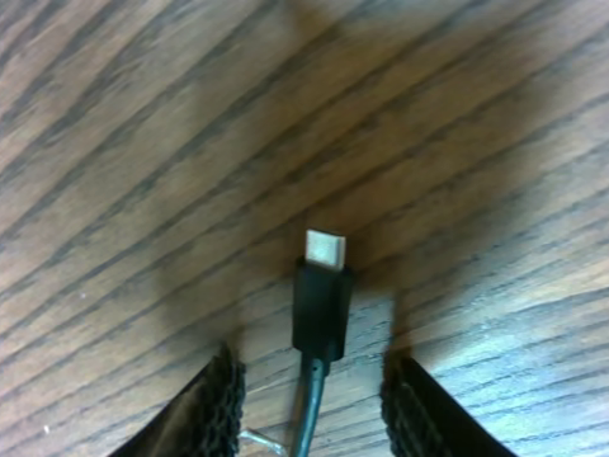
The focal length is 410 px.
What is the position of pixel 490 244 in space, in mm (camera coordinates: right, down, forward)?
(37, 3, 79)

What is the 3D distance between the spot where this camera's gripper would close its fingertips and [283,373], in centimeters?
1.0

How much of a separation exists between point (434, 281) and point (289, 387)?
44 millimetres

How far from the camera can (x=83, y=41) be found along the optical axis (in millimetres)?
76

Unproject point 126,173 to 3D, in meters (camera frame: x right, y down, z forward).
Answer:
(-0.036, -0.011, 0.085)

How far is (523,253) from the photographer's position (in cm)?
7.9

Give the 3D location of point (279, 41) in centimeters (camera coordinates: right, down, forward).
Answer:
(-0.4, -3.2, 7.1)

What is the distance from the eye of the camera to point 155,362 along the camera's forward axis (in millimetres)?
104

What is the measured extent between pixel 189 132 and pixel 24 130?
0.03 metres

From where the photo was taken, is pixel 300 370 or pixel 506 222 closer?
pixel 506 222

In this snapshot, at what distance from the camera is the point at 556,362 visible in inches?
3.45

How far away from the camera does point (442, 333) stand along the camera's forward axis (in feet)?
0.29

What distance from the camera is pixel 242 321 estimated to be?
0.10 metres

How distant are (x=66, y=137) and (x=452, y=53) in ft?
0.24

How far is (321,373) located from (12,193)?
0.08 m

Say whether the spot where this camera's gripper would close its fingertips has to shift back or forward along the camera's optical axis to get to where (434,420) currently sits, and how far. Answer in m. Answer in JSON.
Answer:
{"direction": "back", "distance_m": 0.029}

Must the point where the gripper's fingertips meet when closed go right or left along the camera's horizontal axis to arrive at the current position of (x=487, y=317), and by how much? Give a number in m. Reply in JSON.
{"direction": "right", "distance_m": 0.035}

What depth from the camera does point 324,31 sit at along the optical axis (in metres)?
0.07

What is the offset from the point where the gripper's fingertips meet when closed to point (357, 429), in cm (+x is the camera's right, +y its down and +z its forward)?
(0.9, 1.6, 0.9)

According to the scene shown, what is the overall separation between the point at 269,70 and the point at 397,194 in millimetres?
33

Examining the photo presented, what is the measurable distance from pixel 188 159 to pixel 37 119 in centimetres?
3.1

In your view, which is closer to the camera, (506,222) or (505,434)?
(506,222)

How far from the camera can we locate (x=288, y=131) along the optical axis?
0.08 metres

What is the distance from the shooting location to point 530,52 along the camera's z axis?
0.216ft
